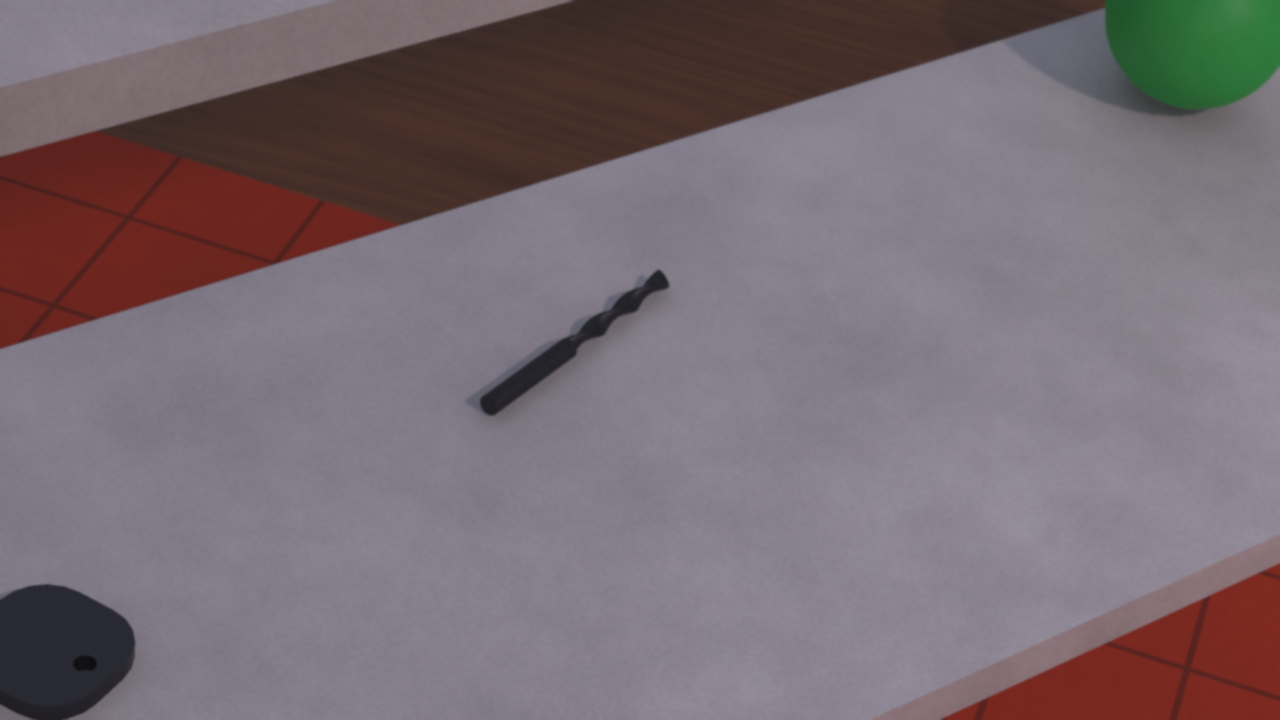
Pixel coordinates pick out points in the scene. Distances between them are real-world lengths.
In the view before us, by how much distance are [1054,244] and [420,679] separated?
0.634 feet

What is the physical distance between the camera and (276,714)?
1.628 ft

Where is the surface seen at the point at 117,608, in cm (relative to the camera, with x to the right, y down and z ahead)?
(-9.1, 4.3, 51.1)

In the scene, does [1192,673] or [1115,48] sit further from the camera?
[1115,48]

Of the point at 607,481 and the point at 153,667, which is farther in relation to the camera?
the point at 607,481

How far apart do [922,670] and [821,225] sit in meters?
0.132

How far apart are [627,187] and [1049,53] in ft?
0.399

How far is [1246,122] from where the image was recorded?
0.676 m

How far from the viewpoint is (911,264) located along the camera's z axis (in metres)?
0.618

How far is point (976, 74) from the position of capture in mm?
678

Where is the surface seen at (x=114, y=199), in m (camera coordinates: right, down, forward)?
(-0.110, -0.034, 0.616)

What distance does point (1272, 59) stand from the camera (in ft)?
2.158

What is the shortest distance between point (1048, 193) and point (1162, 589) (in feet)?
0.406

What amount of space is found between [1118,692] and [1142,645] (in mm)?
14

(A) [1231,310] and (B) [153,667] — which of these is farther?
(A) [1231,310]

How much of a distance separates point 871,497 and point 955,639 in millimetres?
39

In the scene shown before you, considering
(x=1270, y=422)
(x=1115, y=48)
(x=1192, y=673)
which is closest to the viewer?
(x=1192, y=673)

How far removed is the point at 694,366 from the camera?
0.582 metres

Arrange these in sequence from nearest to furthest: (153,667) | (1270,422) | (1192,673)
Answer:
(153,667) → (1192,673) → (1270,422)

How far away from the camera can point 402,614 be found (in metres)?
0.518

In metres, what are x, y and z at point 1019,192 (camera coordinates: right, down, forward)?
(0.083, -0.037, 0.643)

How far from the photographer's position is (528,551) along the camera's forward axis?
21.06 inches

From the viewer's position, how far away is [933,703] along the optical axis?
1.715 feet
